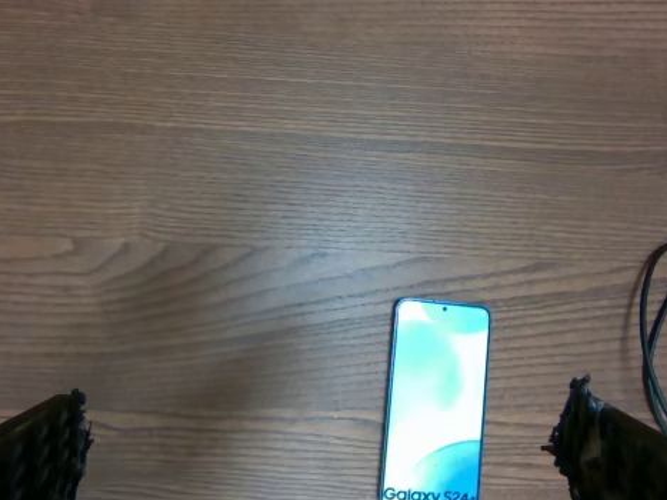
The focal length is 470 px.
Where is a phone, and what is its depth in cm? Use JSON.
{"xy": [442, 329], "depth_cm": 35.1}
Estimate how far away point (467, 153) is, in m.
0.375
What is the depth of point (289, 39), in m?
0.367
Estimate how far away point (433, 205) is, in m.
0.368
